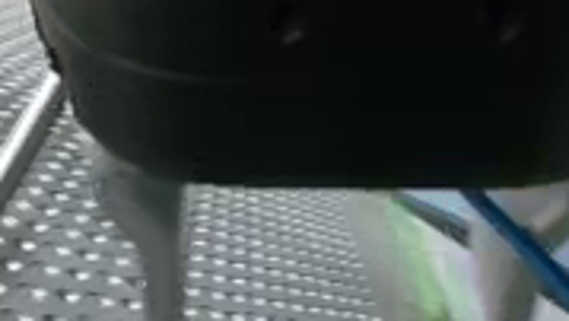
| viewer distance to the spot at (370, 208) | 73.8 cm |
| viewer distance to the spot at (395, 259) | 62.6 cm |
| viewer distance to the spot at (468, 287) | 69.3 cm |
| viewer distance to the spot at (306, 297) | 43.3 cm |
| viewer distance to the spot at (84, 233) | 34.8 cm |
